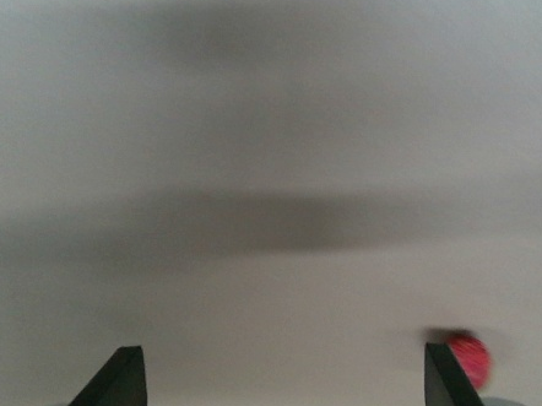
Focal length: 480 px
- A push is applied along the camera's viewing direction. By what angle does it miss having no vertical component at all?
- 63°
